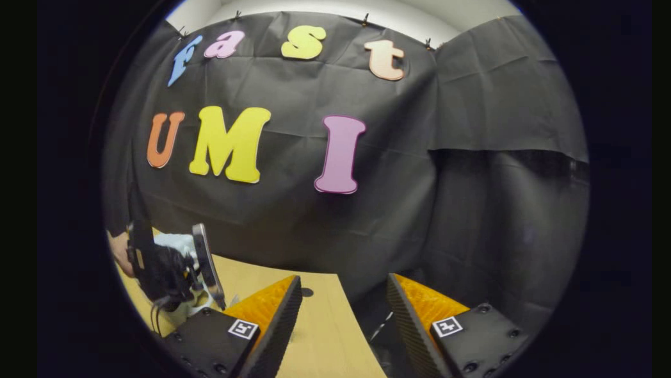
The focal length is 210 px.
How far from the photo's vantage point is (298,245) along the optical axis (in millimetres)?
789

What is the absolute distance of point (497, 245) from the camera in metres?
0.57

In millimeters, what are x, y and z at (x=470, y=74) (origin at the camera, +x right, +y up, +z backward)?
(625, 628, -699)

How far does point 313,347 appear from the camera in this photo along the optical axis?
1.248 feet

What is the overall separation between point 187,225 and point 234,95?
632mm

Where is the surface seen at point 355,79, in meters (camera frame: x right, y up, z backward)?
(0.082, 0.528, -0.784)

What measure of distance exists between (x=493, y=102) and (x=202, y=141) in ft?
3.90

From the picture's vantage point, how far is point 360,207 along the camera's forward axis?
32.22 inches

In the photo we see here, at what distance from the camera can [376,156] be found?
0.81m

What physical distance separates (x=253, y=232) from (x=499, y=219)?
0.94m

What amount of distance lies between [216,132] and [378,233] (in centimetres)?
81.5

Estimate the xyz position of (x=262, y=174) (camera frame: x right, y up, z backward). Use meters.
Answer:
(-0.269, 0.064, -0.751)

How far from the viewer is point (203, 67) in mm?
675

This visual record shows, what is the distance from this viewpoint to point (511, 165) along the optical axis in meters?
0.57

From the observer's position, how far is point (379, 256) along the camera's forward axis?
0.85 m

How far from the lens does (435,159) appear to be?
906 millimetres

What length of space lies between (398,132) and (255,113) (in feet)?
1.93

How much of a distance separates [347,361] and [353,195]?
2.119 feet
